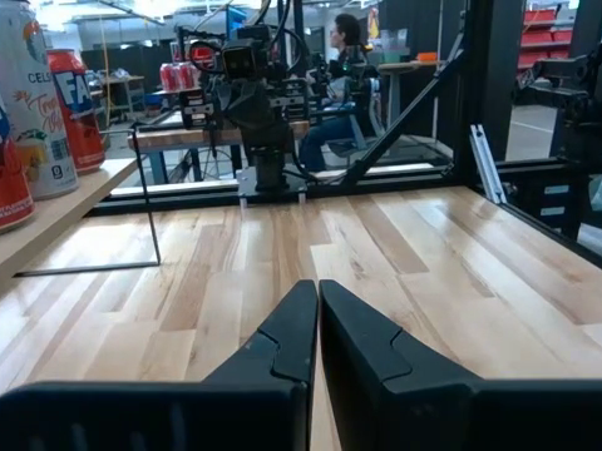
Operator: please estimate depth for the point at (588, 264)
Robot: 480 mm
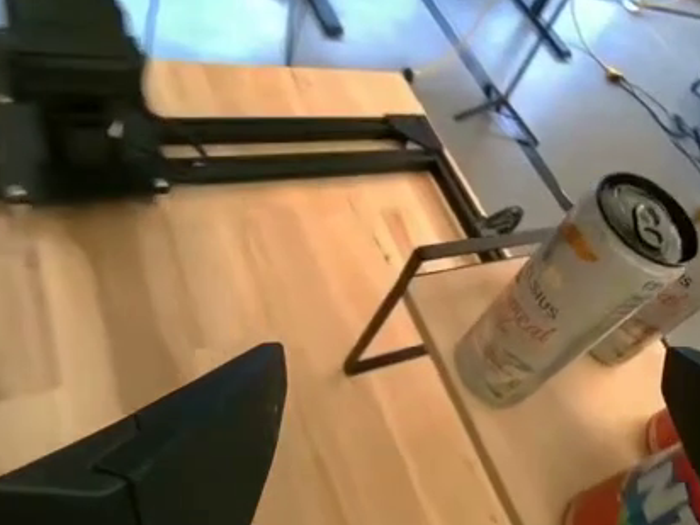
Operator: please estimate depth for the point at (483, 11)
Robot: 2970 mm
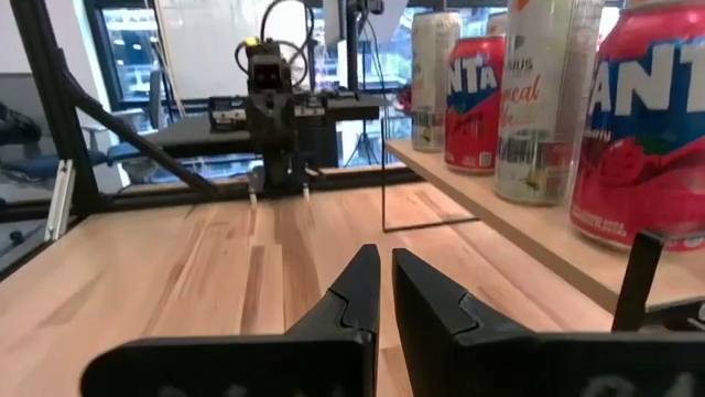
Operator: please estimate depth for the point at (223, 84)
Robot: 3256 mm
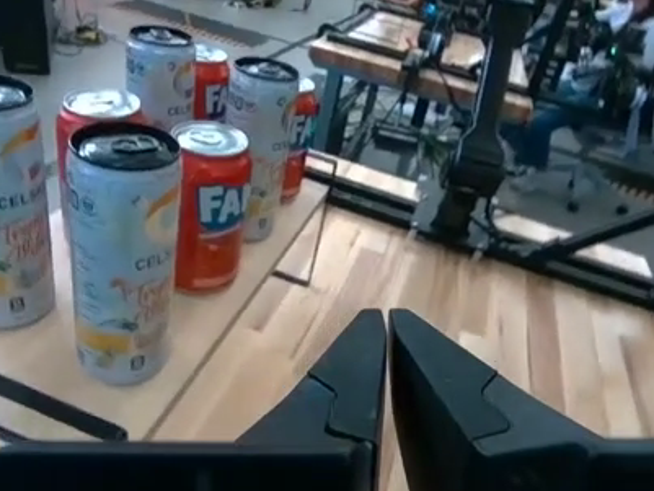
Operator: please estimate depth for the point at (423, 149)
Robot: 2904 mm
